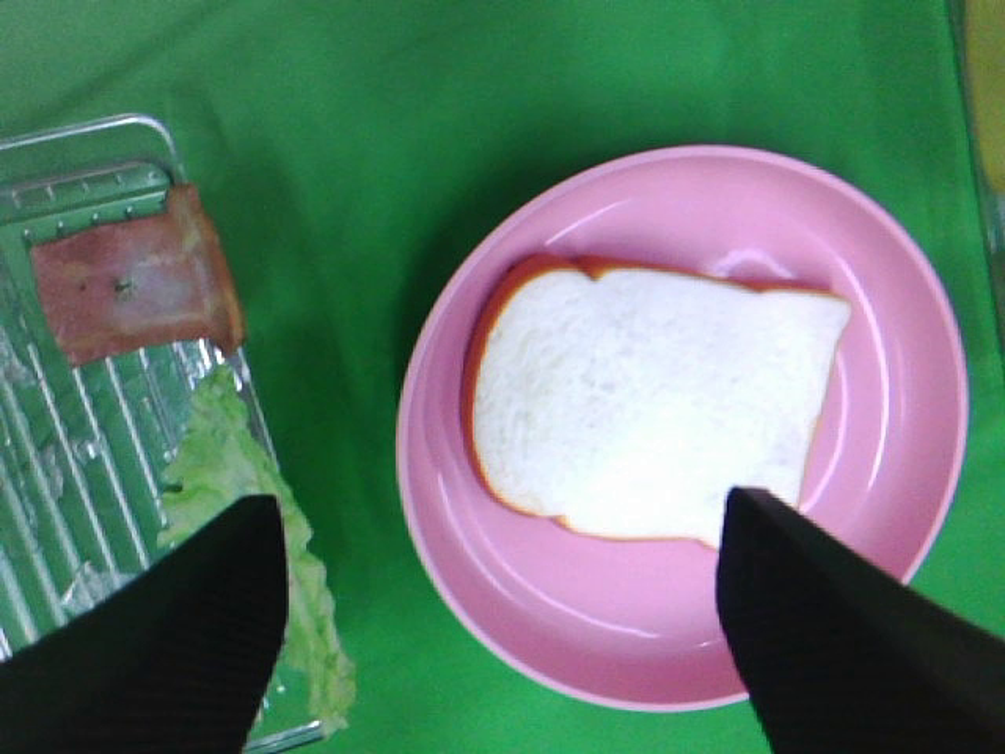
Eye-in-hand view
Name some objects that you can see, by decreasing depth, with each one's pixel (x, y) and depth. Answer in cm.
- yellow object: [990, 165], 30.3 cm
- pink plate: [635, 625], 30.2 cm
- white bread slice: [613, 401], 27.0 cm
- green lettuce leaf: [217, 462], 26.6 cm
- brown meat slice: [129, 285], 26.1 cm

